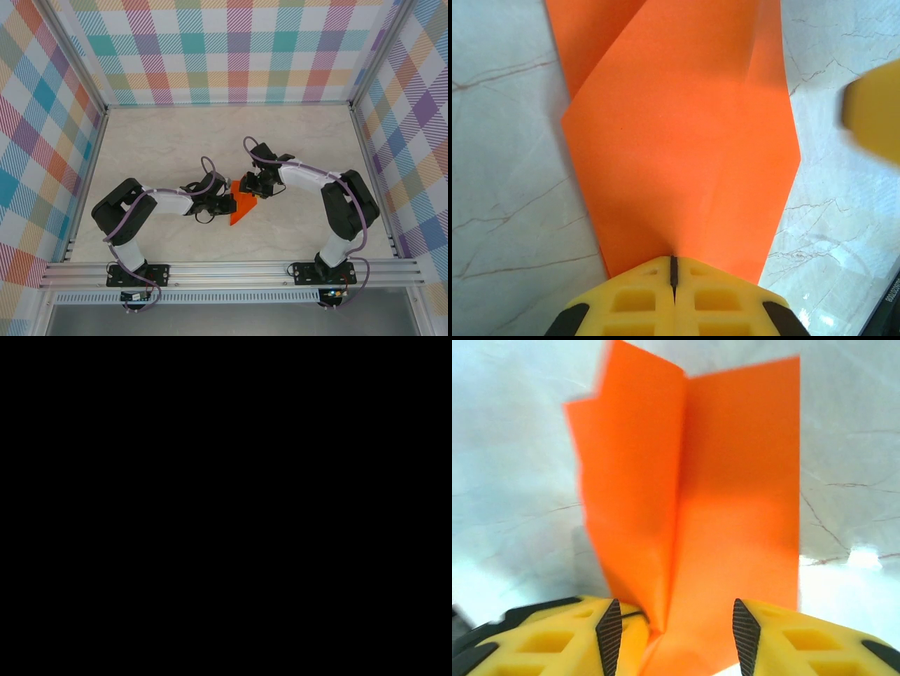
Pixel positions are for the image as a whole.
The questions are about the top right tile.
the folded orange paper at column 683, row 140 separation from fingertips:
1.8 in.
